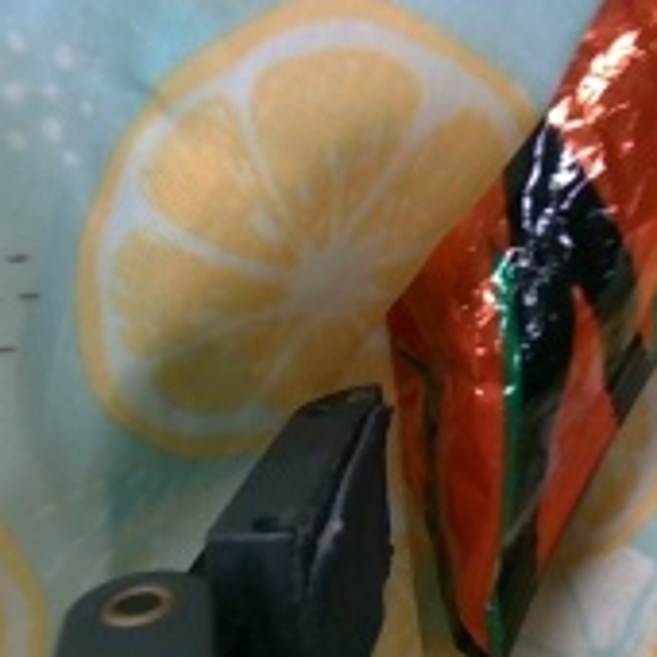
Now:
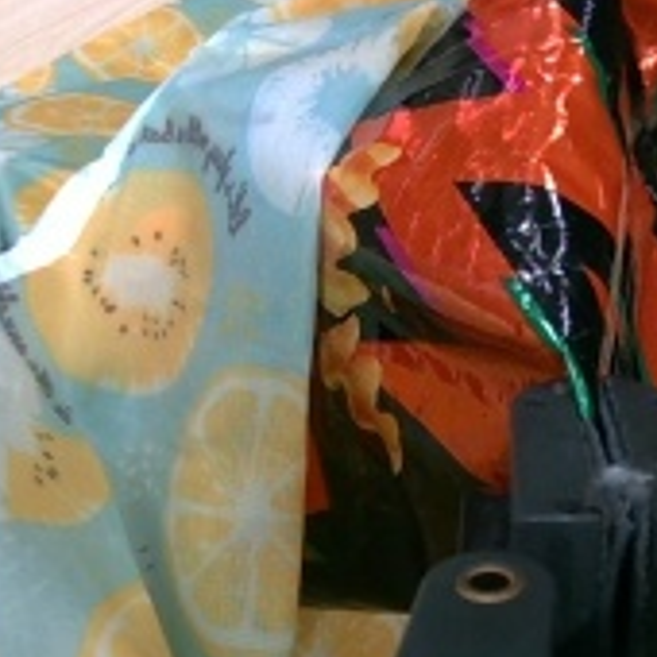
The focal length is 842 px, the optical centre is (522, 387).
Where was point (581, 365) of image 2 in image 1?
moved
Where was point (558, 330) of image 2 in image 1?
moved
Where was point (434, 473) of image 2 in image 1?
moved
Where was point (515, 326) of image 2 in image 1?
moved
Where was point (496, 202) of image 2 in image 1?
moved
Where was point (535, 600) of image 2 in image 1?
on the gripper
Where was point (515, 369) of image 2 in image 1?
moved
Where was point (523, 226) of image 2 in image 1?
moved
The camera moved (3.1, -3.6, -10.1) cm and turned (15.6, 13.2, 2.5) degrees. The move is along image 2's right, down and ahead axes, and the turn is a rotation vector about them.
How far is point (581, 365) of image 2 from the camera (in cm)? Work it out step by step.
Same point in image 1: it moved, so can't triangulate
Estimated depth ~ 12.2 cm
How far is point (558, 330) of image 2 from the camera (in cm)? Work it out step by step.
Same point in image 1: it moved, so can't triangulate
Estimated depth ~ 12.2 cm
